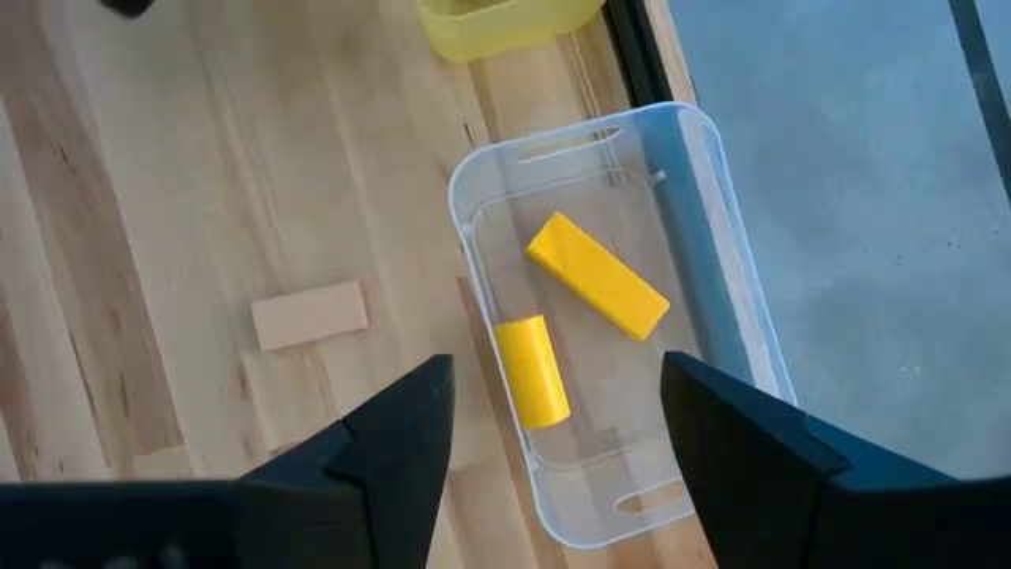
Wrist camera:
### If you swept your gaze across the photo from one side edge to the other, which edge, right or left, should you start from to reach the plain wood block at pixel (310, 315) as early as possible?
left

### If the plain wood block at pixel (310, 315) tows the yellow bar at pixel (574, 258) behind it, which way is the pair heading in the image, left or right?
left

